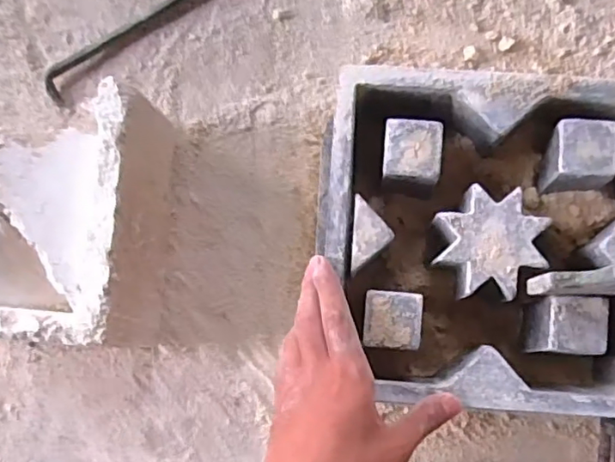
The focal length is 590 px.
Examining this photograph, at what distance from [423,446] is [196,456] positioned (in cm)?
20.4

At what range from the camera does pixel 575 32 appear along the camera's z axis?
53.4 centimetres

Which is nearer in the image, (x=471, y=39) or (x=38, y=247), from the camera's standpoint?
(x=38, y=247)

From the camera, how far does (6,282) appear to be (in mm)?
471

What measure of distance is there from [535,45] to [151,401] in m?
0.467

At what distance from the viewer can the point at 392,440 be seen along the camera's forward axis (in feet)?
1.096

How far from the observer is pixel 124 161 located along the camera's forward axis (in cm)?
46.3

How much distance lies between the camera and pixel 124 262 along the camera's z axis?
0.460 m

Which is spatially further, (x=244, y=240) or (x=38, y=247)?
(x=244, y=240)

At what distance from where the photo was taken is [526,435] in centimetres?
48.9

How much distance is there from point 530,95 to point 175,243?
1.041 feet

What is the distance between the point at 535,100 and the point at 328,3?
0.243 meters

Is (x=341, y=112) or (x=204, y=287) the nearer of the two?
(x=341, y=112)

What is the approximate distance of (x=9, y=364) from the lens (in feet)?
1.776

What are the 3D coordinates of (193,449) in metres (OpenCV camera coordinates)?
(-0.102, 0.197, 0.513)

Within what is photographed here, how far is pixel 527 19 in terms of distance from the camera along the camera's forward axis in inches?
21.32

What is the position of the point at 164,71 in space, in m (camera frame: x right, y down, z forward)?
(-0.128, -0.140, 0.572)

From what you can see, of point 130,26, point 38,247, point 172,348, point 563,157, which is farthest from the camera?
point 130,26

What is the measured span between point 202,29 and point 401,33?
0.181m

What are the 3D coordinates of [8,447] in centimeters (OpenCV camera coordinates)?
(-27.1, 19.9, 53.3)

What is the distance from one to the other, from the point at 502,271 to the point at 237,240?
24.7 cm

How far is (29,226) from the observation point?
0.466m

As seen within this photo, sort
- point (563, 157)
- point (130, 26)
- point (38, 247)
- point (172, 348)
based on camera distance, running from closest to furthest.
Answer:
point (563, 157) < point (38, 247) < point (172, 348) < point (130, 26)
